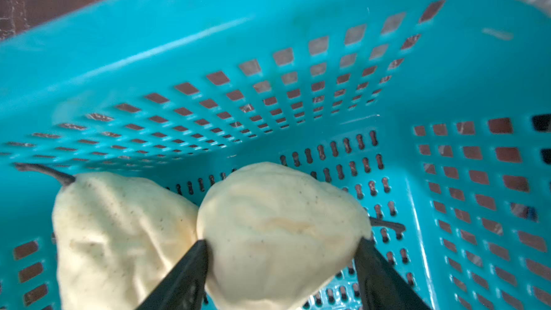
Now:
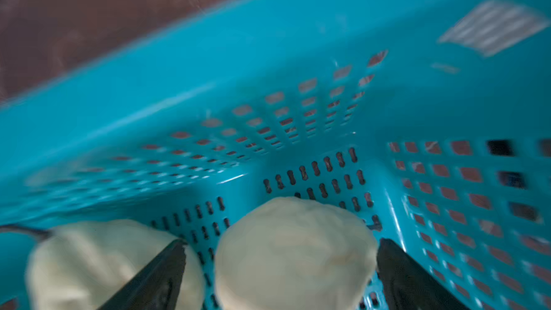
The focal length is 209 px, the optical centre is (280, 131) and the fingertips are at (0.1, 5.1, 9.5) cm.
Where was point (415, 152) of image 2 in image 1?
[444, 135]
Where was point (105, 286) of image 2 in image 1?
[126, 234]
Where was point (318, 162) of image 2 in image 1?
[337, 143]
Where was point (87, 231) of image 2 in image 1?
[109, 181]
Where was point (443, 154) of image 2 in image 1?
[474, 136]
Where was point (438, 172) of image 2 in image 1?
[468, 154]
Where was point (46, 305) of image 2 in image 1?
[70, 244]
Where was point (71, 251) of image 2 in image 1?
[94, 197]
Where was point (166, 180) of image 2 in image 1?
[188, 141]
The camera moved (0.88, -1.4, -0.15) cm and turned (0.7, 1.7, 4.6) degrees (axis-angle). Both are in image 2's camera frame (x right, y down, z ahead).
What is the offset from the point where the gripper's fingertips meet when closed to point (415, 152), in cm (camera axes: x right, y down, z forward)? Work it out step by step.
Match in image 1: (444, 135)
Lens distortion: small
Corrected for the turn = (444, 135) rotated by (-0.7, -1.7, -4.6) degrees = (434, 125)
Shift in y = 125 − 152 = -27 px
Pixels from centre = 125 − 131 = -6 px
Depth = (focal length × move down − pixels from centre × move ahead) ÷ shift = (209 × (-1.4) − (-6) × (-0.15)) ÷ (-27) = (-292.6 − 0.9) ÷ (-27) = -293.5 ÷ (-27) = 10.9 cm
Right of the camera = (x − centre x) × depth ÷ focal length = (415 − 280) × 10.9 ÷ 209 = 7.0 cm
Down from the camera = (y − centre y) × depth ÷ focal length = (152 − 131) × 10.9 ÷ 209 = 1.1 cm
From the fingertips = (right, down, depth) − fingertips = (7.0, 1.1, 10.9) − (0.1, 5.1, 9.5) = (6.9, -4.0, 1.4) cm
Between the fingers? no
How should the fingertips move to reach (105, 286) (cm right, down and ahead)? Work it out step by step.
Match in image 1: (126, 234)
Lens distortion: small, but non-square pixels can throw off triangulation
Estimated depth ≈ 9.2 cm
Right of the camera ≈ -7.7 cm
Down from the camera ≈ 6.4 cm
From the fingertips = (right, down, depth) − fingertips = (-7.7, 6.4, 9.2) − (0.1, 5.1, 9.5) = (-7.8, 1.3, -0.3) cm
Between the fingers? no
